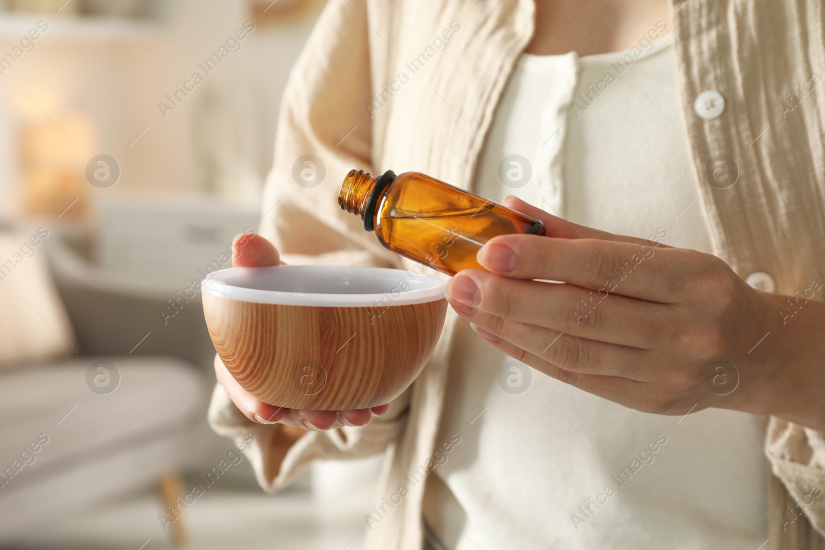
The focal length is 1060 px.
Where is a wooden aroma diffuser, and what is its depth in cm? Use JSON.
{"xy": [324, 331], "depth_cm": 41.7}
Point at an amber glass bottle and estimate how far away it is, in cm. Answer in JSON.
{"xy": [429, 218], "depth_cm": 44.2}
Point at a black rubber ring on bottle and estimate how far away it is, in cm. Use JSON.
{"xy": [375, 197], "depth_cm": 44.9}
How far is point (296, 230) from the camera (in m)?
0.606
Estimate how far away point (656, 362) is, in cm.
41.6
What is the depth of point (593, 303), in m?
0.398
